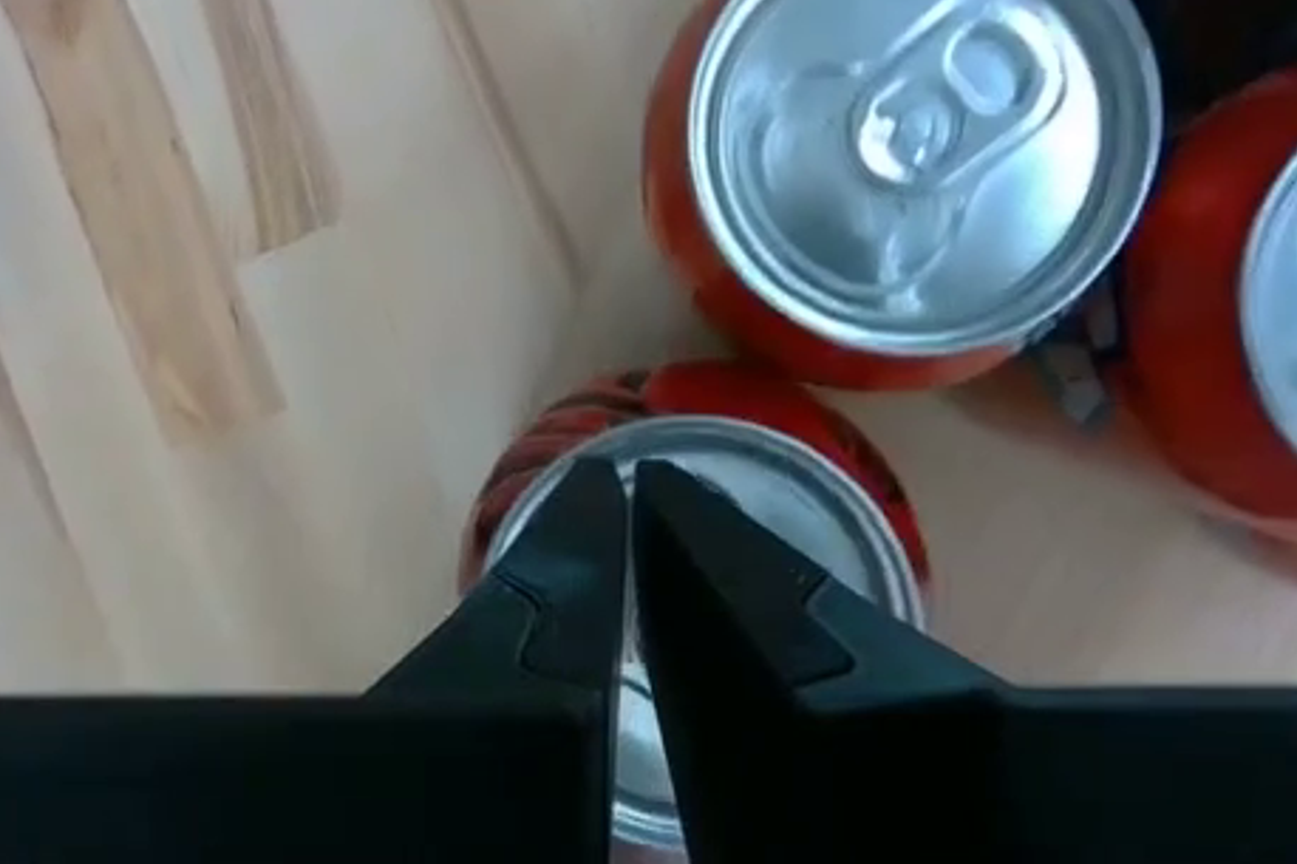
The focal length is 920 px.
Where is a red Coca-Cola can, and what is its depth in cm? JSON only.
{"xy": [1255, 369], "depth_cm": 10.5}
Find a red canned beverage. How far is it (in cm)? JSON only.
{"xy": [822, 485], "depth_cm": 17.5}
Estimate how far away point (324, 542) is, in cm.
29.2
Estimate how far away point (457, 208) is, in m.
0.285
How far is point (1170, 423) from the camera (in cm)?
11.8
